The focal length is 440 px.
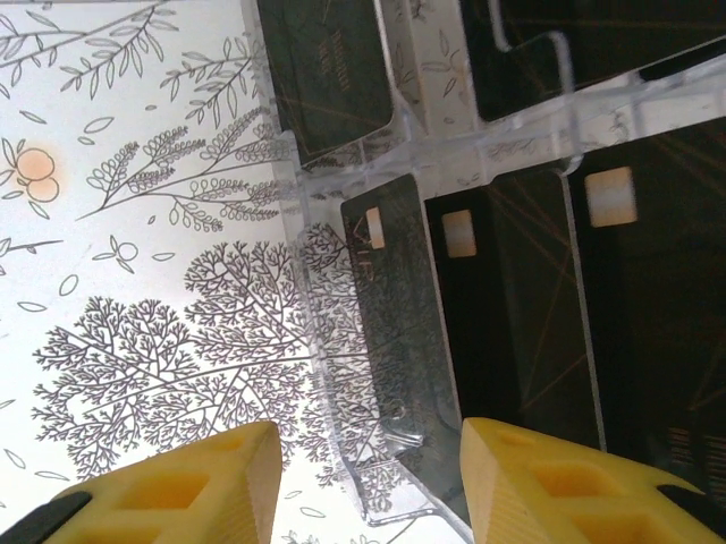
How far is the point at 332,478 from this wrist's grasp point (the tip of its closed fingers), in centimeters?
7.1

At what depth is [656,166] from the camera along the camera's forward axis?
0.082 m

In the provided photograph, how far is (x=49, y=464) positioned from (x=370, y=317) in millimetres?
111

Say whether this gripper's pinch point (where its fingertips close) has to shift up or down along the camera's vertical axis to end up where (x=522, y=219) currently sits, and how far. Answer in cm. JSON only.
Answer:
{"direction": "up", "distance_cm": 4.7}

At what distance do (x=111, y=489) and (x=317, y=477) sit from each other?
9.8 cm

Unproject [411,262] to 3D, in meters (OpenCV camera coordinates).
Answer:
(0.012, -0.002, 0.117)

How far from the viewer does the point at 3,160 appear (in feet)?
0.431

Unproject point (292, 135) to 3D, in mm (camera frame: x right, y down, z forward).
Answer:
(-22, -40, 130)

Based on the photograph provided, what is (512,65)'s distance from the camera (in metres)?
0.094

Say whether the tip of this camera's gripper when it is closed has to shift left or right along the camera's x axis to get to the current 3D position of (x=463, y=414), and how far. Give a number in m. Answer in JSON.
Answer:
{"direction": "right", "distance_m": 0.024}

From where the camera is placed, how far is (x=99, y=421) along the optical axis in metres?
0.139

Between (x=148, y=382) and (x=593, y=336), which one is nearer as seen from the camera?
(x=593, y=336)

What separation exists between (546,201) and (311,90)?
7.0cm

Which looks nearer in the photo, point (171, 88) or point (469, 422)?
point (469, 422)

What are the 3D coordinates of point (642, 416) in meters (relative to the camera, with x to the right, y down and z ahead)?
(0.058, 0.030, 0.091)

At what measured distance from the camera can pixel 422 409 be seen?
0.126 m

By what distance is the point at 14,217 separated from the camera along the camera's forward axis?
13.2 cm

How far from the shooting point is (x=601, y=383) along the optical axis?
0.097 meters

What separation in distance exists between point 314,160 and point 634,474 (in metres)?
0.103

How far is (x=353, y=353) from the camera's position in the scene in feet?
0.498

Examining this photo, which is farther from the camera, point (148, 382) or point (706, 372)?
point (148, 382)

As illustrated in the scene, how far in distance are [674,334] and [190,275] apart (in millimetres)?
130

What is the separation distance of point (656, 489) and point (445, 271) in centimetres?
6.2

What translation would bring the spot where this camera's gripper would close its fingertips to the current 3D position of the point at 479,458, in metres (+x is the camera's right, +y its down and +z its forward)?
(0.020, -0.001, -0.012)

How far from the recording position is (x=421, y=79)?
0.151 meters
